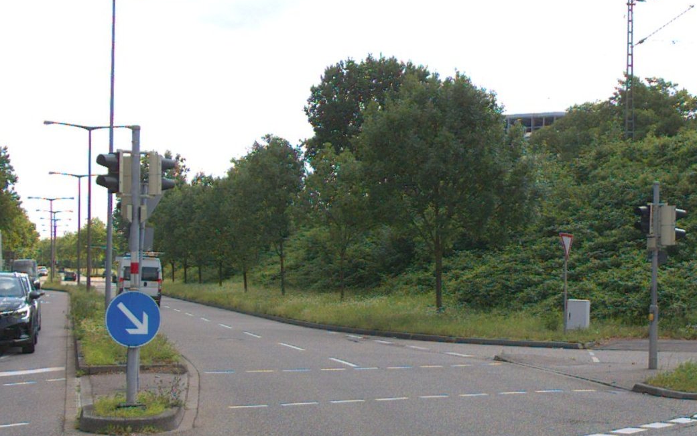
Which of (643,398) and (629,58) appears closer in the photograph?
(643,398)

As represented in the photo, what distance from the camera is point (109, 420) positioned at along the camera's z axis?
12334mm

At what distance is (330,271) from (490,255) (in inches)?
810

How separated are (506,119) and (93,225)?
122 feet

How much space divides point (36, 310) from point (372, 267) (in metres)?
36.2

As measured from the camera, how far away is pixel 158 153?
54.4ft

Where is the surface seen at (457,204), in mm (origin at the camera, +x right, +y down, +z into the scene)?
(3759, -432, 37342)

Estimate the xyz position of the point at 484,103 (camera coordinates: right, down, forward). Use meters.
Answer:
(4.78, -3.83, 38.05)

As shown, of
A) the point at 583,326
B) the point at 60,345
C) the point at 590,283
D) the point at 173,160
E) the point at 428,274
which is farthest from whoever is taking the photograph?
the point at 428,274

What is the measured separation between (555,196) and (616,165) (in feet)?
9.63

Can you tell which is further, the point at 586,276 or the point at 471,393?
the point at 586,276

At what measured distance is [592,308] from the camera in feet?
112

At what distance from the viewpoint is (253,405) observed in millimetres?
13744

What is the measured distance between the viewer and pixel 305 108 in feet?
238

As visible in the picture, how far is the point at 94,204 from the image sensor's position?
68374 mm

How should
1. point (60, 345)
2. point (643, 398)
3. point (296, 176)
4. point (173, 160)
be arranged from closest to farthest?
point (643, 398), point (173, 160), point (60, 345), point (296, 176)

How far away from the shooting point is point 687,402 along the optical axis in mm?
14285

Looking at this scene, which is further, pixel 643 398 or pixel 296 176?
pixel 296 176

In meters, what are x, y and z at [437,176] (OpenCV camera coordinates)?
(3.04, -1.35, 37.13)

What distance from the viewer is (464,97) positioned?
1487 inches

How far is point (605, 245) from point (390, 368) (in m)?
21.6

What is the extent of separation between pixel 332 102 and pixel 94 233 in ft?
55.9

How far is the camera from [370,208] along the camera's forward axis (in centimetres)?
3926
